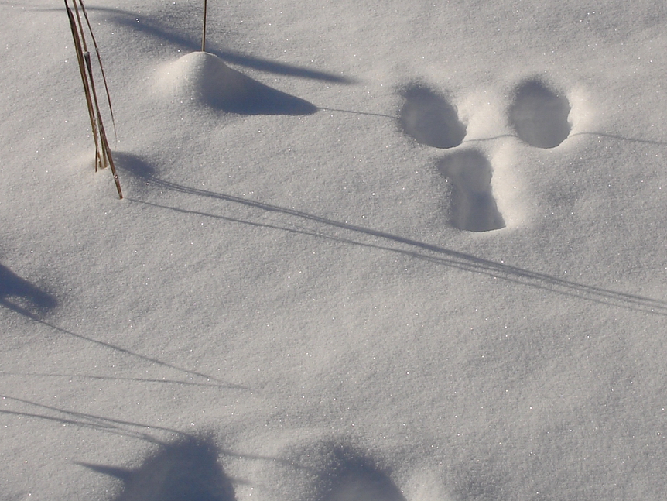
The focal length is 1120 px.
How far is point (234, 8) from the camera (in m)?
1.65
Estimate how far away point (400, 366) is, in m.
1.19
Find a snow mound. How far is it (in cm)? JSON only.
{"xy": [226, 88], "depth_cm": 149.6}
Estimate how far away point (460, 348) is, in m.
1.20
